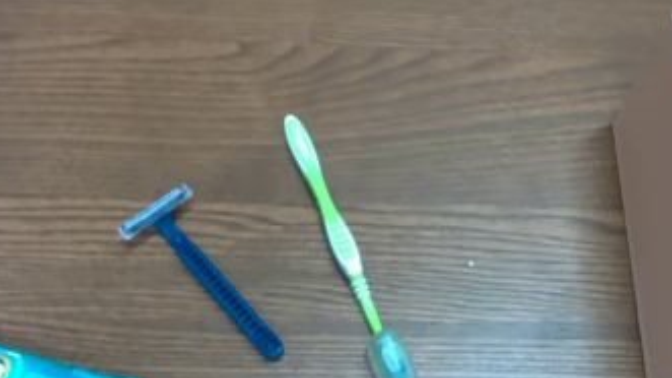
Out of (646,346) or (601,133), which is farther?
(601,133)

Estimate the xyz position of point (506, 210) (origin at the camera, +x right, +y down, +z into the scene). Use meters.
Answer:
(0.104, 0.013, 0.389)

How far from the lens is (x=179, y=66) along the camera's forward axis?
45.1cm

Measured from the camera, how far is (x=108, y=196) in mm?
407

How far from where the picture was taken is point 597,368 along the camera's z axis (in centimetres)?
34.0

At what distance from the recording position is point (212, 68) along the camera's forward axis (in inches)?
17.69

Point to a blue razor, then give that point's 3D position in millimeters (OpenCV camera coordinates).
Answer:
(214, 271), at (-64, 45, 372)

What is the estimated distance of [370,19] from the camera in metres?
0.466

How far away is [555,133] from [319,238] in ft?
0.545

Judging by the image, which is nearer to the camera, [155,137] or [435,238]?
[435,238]

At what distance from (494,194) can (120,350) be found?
0.225m

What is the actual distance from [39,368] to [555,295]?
269 mm

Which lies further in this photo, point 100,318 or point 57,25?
point 57,25

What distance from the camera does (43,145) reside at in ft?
1.395

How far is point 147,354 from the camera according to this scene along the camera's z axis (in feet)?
1.179

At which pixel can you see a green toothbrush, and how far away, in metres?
(344, 250), 0.371 metres

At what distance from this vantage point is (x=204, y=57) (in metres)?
0.453

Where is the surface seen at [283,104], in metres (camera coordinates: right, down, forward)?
(-0.032, -0.054, 0.433)

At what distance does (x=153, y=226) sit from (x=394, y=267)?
140 millimetres
